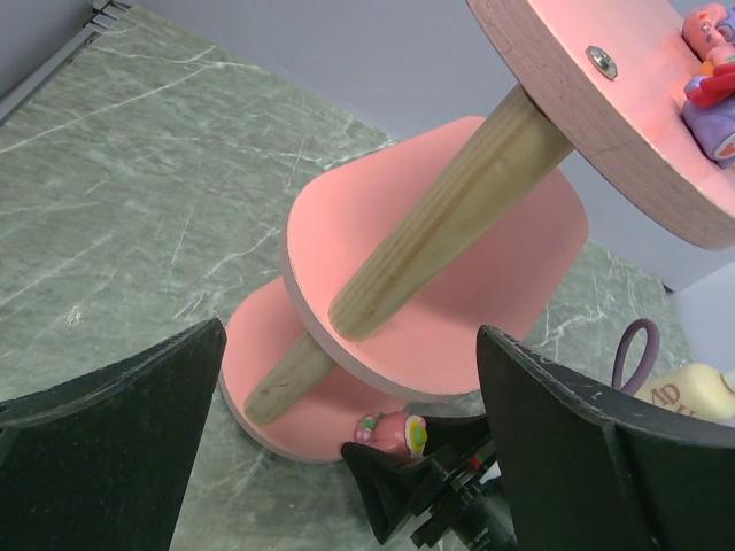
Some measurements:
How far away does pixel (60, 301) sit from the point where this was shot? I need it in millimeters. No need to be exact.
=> around 368 mm
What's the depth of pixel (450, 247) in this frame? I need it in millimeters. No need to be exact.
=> around 185 mm
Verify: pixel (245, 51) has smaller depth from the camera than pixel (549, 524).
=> no
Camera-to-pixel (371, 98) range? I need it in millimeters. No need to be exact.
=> around 720 mm
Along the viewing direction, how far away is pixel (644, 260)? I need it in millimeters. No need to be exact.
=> around 941 mm
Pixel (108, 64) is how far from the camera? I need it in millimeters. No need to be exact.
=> around 536 mm
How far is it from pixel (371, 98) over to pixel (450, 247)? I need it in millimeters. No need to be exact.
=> around 604 mm
